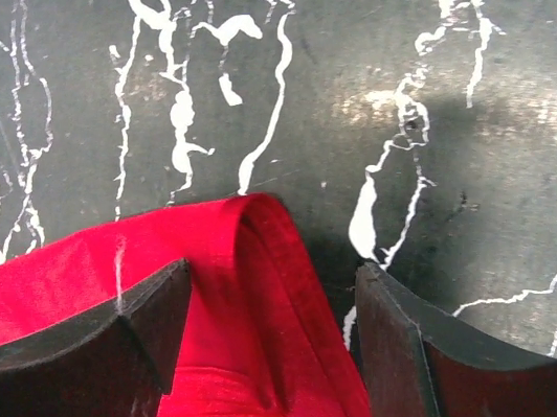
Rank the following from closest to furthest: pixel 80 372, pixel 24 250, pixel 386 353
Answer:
pixel 80 372
pixel 386 353
pixel 24 250

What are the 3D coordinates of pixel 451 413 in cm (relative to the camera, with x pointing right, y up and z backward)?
(2.4, -2.8, -6.0)

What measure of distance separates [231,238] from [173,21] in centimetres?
8.1

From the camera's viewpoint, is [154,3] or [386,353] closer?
[386,353]

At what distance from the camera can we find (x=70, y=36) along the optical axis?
0.173 meters

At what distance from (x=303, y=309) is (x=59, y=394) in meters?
0.097

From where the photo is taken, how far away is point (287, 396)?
158 mm

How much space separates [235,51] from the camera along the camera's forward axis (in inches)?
6.10

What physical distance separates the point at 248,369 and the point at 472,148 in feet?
0.337

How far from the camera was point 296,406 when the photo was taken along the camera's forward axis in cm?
15.7

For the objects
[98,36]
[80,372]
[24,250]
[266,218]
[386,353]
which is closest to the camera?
[80,372]

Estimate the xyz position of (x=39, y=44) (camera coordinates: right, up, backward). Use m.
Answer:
(-0.092, 0.063, -0.178)

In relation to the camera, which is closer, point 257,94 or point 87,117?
point 257,94

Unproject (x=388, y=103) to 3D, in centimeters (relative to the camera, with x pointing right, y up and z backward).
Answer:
(3.5, 3.3, -14.2)

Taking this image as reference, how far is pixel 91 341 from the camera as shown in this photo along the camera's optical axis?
82mm

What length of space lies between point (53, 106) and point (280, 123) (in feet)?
0.304

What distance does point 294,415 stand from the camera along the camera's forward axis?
0.519ft

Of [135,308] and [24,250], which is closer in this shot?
[135,308]

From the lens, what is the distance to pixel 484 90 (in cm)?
13.4

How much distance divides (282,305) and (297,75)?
0.076 m

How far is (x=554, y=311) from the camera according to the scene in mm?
136

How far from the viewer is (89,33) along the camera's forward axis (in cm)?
17.1

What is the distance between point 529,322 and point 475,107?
6.9cm
